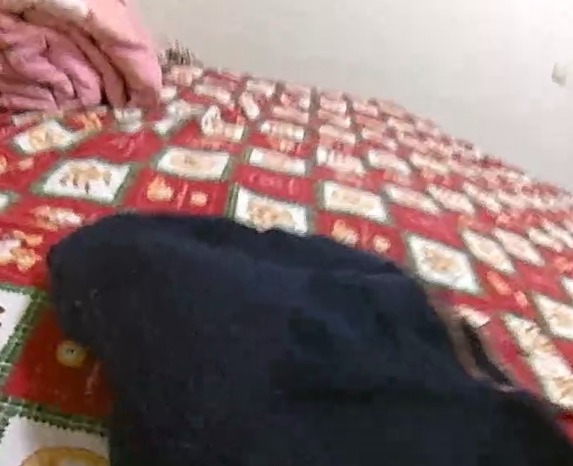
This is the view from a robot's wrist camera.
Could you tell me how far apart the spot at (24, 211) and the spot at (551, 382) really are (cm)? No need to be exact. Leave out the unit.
50
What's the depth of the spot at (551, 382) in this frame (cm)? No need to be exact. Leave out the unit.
40
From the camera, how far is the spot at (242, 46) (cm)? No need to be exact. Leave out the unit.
213
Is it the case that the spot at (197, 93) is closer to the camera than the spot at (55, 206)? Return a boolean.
False
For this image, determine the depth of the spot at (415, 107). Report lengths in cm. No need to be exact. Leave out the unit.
227
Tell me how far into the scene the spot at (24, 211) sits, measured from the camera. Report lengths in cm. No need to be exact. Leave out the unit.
41
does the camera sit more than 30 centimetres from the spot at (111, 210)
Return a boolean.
True
